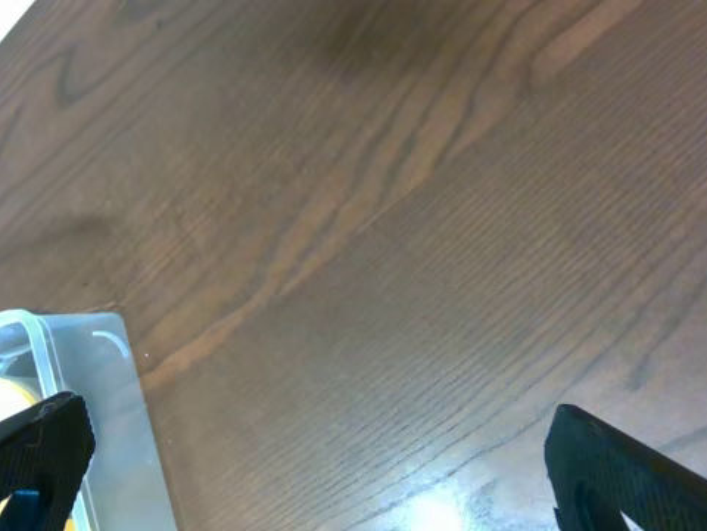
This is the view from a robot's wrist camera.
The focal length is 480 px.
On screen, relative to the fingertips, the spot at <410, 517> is lower.
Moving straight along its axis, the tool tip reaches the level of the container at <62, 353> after 18.3 centimeters.
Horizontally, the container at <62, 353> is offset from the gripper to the left.
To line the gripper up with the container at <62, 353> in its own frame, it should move 16.3 centimeters to the left and 11.0 centimeters down.
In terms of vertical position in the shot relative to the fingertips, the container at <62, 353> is further up.
